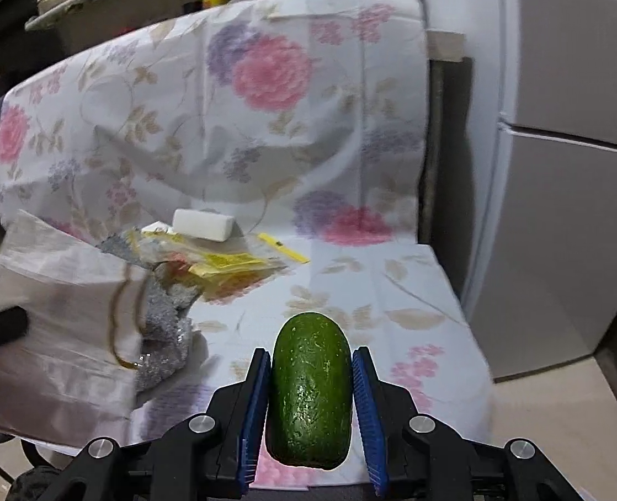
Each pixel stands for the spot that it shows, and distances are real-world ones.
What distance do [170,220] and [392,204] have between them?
1.106 feet

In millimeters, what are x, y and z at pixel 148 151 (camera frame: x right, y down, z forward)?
(-231, -146, 439)

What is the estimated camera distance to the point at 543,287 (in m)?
0.536

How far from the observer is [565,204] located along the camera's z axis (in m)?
0.436

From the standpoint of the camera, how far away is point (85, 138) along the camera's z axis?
1.365 ft

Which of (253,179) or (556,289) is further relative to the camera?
(556,289)

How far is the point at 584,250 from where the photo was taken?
0.489m

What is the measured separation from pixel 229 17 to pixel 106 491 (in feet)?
1.690

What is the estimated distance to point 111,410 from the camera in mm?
174

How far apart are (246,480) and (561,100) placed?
1.765 ft

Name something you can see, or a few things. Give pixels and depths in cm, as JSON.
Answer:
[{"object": "grey refrigerator", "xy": [582, 119], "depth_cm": 35.7}, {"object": "green avocado", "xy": [310, 389], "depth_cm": 10.5}, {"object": "small white block", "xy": [203, 225], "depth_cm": 40.5}, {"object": "floral cloth", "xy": [250, 131], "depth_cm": 43.3}]

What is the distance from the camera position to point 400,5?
36.6 centimetres

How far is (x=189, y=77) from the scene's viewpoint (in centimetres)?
40.7

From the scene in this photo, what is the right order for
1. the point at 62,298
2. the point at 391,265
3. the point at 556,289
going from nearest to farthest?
the point at 62,298 → the point at 391,265 → the point at 556,289

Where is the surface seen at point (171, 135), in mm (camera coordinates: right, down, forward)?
(-191, -164, 432)

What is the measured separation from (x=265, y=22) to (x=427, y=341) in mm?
440

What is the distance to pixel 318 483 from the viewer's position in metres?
0.191

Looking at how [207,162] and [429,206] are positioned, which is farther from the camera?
[429,206]
